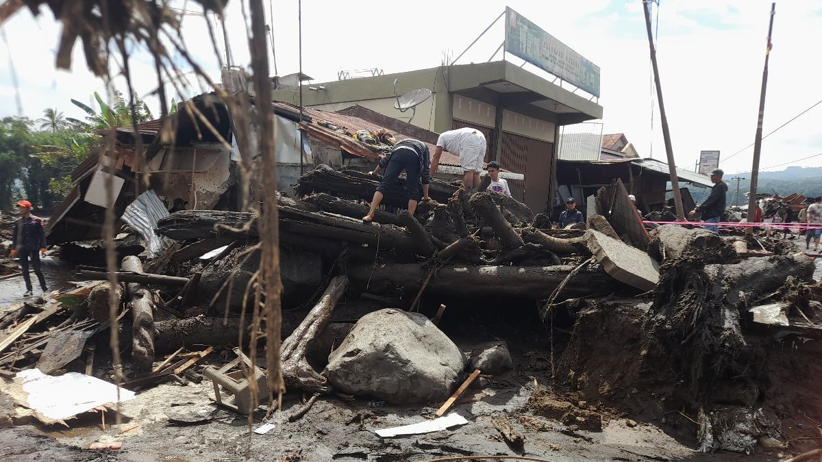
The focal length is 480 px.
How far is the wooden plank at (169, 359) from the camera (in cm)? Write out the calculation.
Edges: (152, 372), (183, 347)
Physical span: about 45.8 cm
Span in the image = sqrt((183 - 152)^2 + (372 - 347)^2) = 40 px
Depth = focal length * physical span / span in the image = 480 * 45.8 / 40 = 549.6 cm
